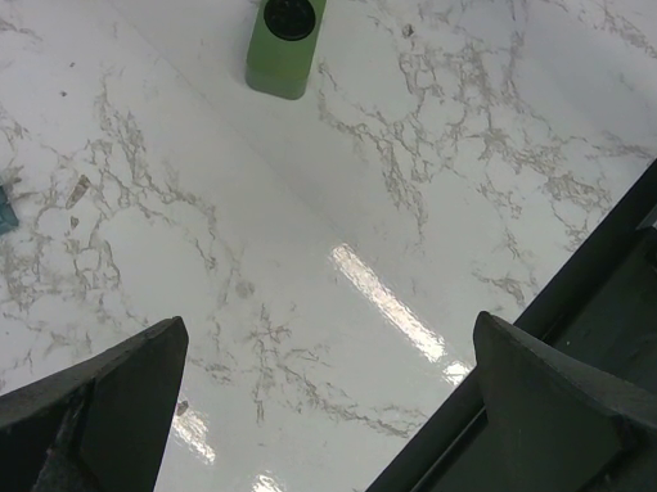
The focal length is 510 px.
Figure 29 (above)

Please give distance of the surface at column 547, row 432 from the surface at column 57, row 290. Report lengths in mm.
About 337 millimeters
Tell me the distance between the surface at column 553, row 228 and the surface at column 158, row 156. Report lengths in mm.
About 317 millimeters
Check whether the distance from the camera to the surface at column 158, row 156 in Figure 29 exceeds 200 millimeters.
Yes
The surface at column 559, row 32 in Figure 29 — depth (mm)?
About 440 millimeters
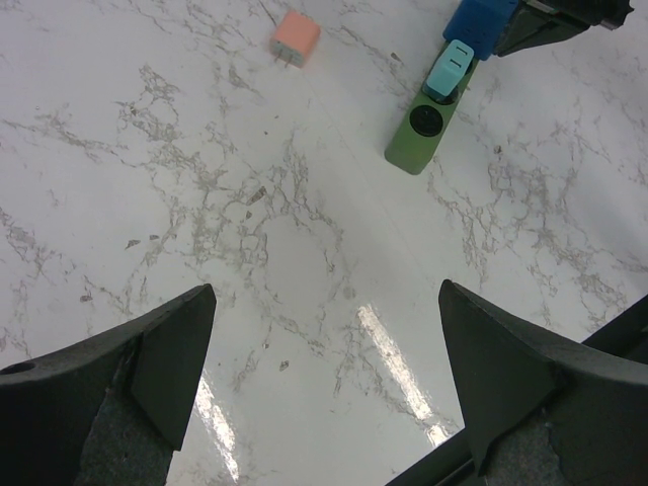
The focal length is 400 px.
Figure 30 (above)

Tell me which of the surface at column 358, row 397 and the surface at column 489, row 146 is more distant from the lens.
The surface at column 489, row 146
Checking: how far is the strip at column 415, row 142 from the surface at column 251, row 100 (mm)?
About 181 millimeters
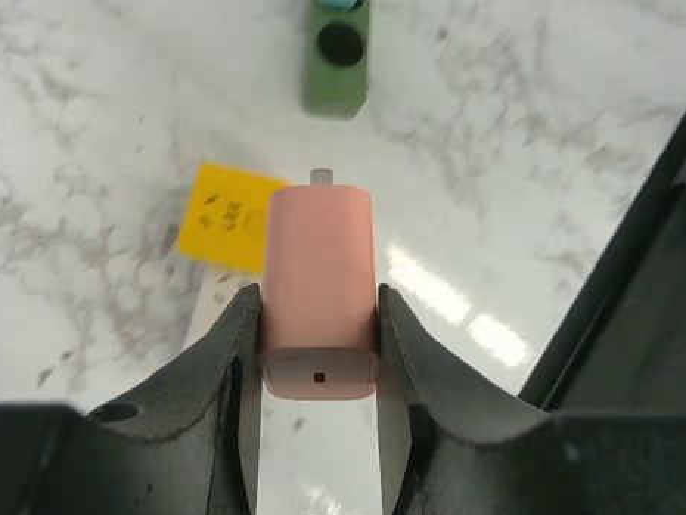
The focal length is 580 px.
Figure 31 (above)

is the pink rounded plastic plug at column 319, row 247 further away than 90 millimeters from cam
Yes
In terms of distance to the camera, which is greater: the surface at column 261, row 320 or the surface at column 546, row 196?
The surface at column 546, row 196
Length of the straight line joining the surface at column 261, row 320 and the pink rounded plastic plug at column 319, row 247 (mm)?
About 22 millimeters
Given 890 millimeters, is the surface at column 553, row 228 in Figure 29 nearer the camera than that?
Yes
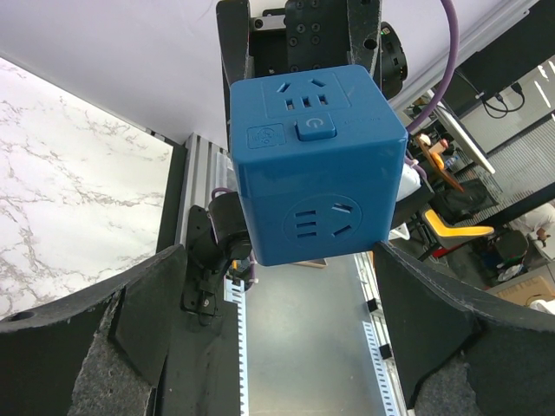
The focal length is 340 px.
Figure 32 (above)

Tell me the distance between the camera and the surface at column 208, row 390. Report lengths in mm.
About 446 millimeters
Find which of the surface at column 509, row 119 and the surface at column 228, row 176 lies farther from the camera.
The surface at column 509, row 119
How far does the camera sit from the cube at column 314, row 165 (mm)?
About 109 millimeters
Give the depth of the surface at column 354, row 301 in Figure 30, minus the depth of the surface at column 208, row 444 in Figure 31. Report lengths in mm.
330 millimeters
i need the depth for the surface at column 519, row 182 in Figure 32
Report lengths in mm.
About 3909 millimeters
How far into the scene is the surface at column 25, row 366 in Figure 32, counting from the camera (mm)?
About 58 millimeters
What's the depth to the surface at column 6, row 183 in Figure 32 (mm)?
About 419 millimeters
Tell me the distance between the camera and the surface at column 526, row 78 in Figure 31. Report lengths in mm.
About 498 millimeters
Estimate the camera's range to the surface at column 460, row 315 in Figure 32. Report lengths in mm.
About 76 millimeters
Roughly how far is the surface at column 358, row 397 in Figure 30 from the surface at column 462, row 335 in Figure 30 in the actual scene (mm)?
About 276 millimeters
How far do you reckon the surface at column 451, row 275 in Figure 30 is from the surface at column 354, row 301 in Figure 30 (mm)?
About 107 millimeters
